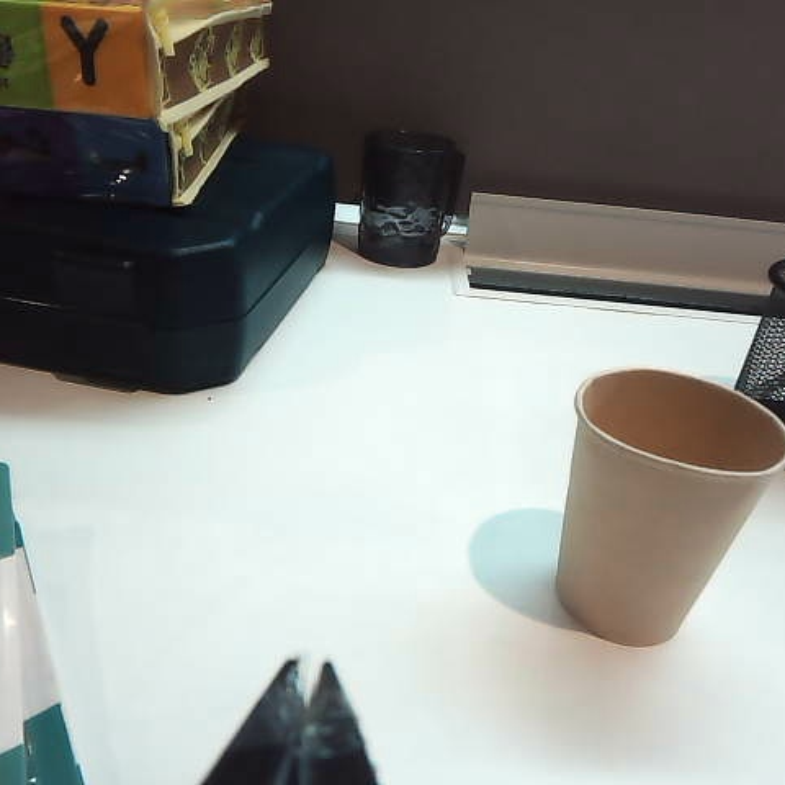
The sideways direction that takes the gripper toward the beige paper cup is right.
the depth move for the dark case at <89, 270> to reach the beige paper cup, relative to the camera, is closer
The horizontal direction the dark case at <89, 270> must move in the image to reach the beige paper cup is right.
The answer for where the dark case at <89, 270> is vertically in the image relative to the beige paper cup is up.
